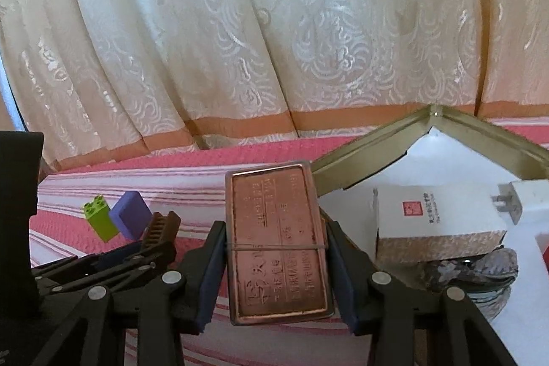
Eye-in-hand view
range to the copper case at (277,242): 4 inches
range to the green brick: 9 inches
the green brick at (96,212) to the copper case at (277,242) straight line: 9 inches
